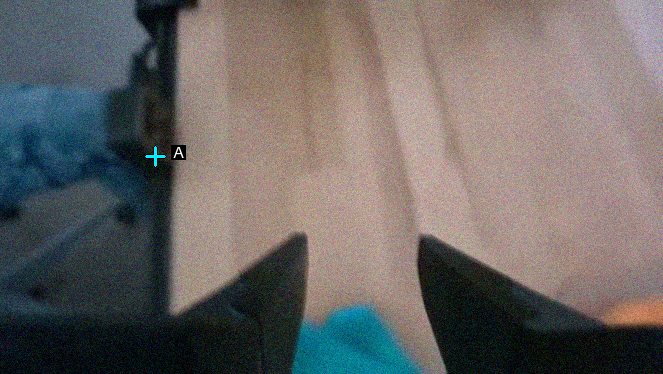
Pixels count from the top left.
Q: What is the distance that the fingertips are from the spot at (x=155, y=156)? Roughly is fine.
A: Around 0.20 m
